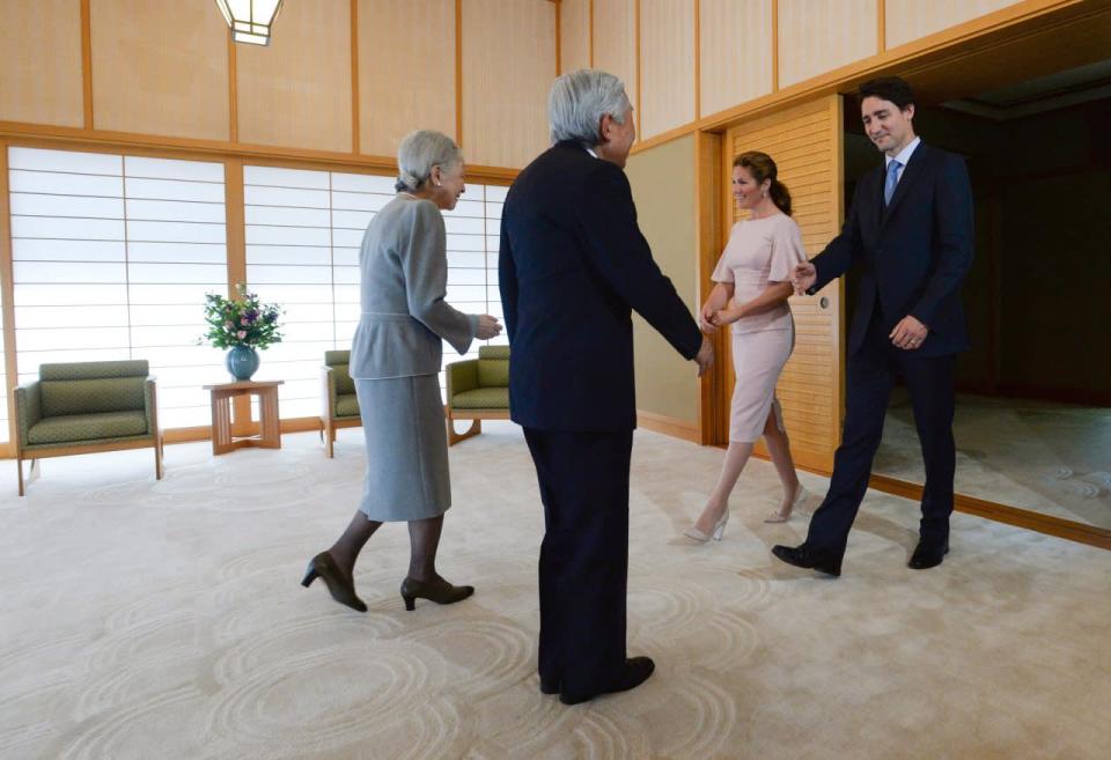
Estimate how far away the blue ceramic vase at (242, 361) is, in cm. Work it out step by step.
Endpoints: (242, 345), (242, 381)
Physical size ≈ 24.0 cm
Apparent size = 381 - 345 = 36 px
Focal length ≈ 720 px
Distance from the camera = focal length * physical size / apparent size = 720 * 24.0 / 36 = 480.0 cm
